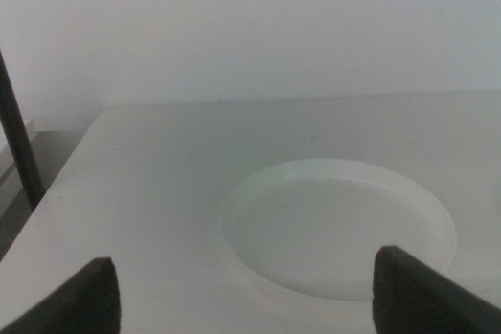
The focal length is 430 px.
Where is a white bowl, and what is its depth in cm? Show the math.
Pixel: (338, 228)
Endpoints: (222, 229), (455, 229)
Apparent span = 455 − 222 = 233 px
Physical span ≈ 18.9 cm
Distance from the camera = focal length × physical span / apparent span = 430 × 18.9 / 233 = 34.9 cm
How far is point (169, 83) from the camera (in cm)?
62.6
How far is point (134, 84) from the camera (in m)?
0.63
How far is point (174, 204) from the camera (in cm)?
42.4
